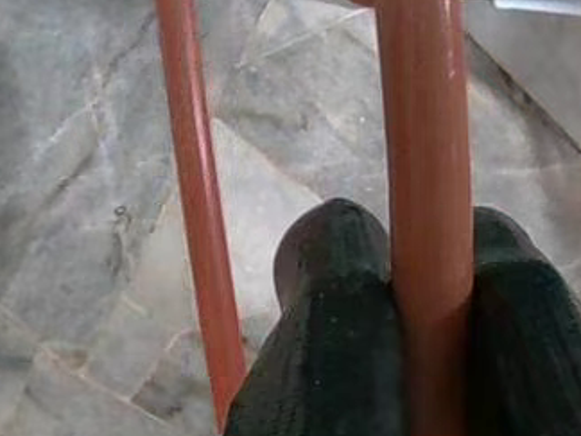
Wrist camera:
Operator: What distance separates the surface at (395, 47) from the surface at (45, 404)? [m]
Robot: 0.764 m
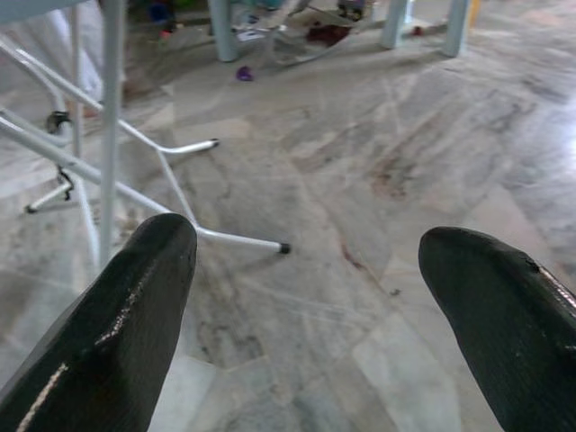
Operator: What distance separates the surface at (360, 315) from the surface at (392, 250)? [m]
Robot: 0.191 m
